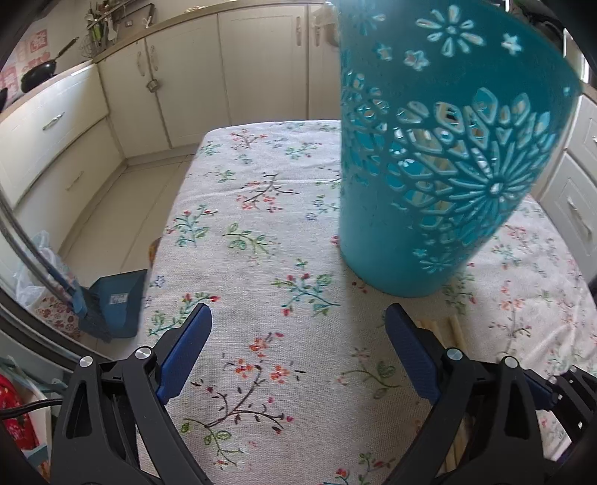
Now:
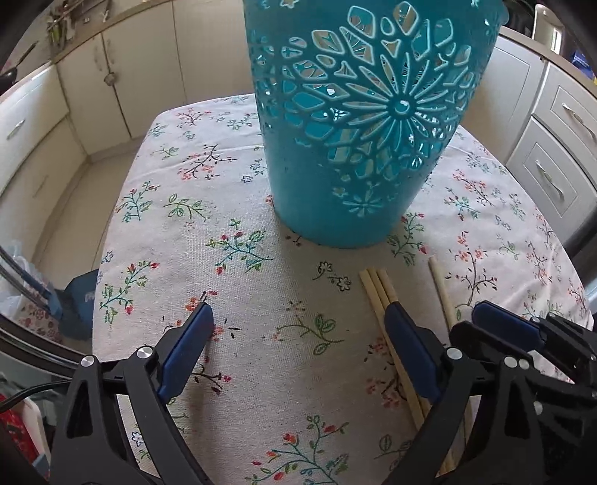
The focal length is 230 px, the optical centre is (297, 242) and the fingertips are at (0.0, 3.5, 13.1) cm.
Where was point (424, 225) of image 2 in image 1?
[474, 275]
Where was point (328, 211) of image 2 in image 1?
[402, 266]
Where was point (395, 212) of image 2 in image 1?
[458, 268]
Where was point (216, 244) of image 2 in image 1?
[282, 285]
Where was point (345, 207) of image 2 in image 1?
[420, 265]
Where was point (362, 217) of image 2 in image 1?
[431, 273]
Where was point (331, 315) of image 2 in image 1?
[391, 362]
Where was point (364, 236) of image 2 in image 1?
[426, 288]
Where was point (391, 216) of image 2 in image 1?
[454, 271]
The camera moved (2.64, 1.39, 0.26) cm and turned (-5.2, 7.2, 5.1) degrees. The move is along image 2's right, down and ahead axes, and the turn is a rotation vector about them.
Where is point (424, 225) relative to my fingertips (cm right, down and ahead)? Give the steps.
Match in image 1: (474, 275)
Lens distortion: too large to triangulate
Depth by eye ≈ 16.0 cm
Right of the camera ≈ 9.9 cm
Down from the camera ≈ -1.3 cm
Offset = (right, down, depth) − fingertips = (9.9, -1.3, 16.0) − (0.0, 3.5, 13.1) = (9.9, -4.8, 2.9) cm
Between the fingers? no
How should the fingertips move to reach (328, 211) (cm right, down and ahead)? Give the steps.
Match in image 1: (402, 266)
Lens distortion: too large to triangulate
Depth by eye ≈ 11.8 cm
Right of the camera = (x − centre x) × depth ÷ focal length = (328 − 297) × 11.8 ÷ 230 = 1.6 cm
Down from the camera = (y − centre y) × depth ÷ focal length = (211 − 242) × 11.8 ÷ 230 = -1.6 cm
Offset = (right, down, depth) − fingertips = (1.6, -1.6, 11.8) − (0.0, 3.5, 13.1) = (1.6, -5.1, -1.3) cm
Between the fingers? no
